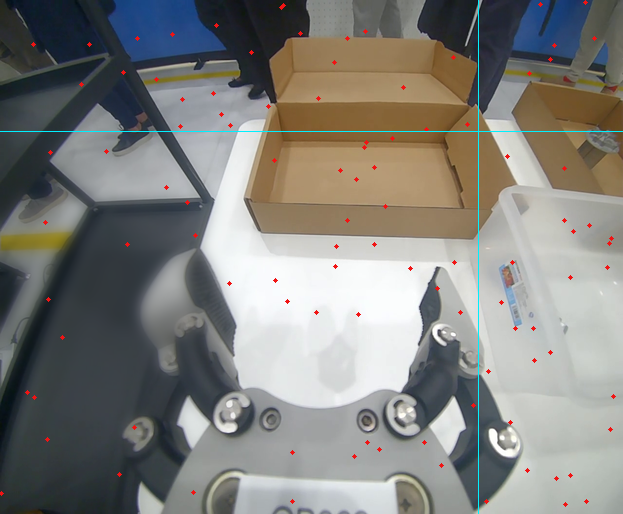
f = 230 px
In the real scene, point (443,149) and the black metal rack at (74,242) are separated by 35.5 in, point to point.
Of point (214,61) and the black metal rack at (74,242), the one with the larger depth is point (214,61).
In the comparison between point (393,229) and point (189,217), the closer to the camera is point (393,229).
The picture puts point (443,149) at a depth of 15.5 in.
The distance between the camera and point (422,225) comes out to 11.1 in.
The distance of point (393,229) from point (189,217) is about 20.6 in.
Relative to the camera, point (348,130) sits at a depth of 15.4 in.
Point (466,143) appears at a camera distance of 13.6 in.
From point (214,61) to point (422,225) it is 93.7 in.
